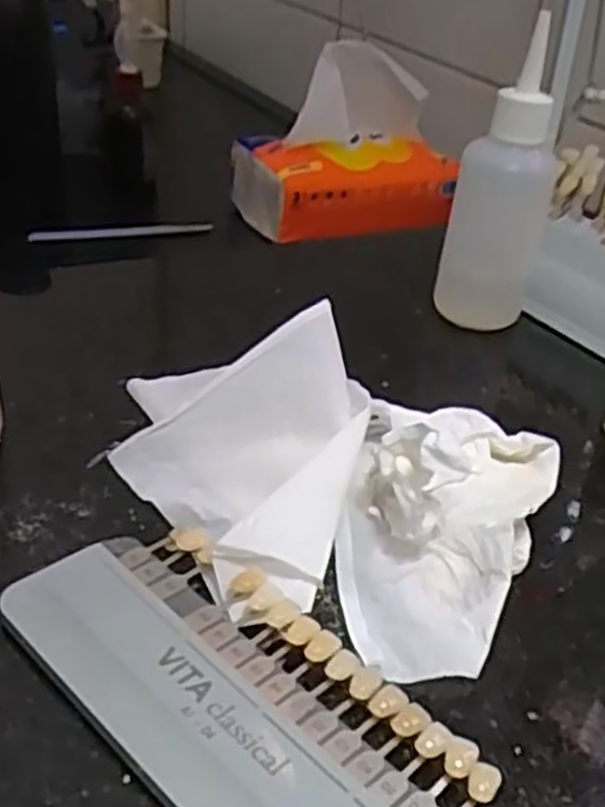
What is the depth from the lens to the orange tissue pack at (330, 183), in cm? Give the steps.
Edge pixels: (231, 193), (456, 184)
Actual span parallel to the image plane ≈ 18.8 cm
Span in the image = √((456 − 231)² + (193 − 184)²) = 225 px
Focal length ≈ 870 px
Depth = focal length × actual span / span in the image = 870 × 18.8 / 225 = 72.7 cm
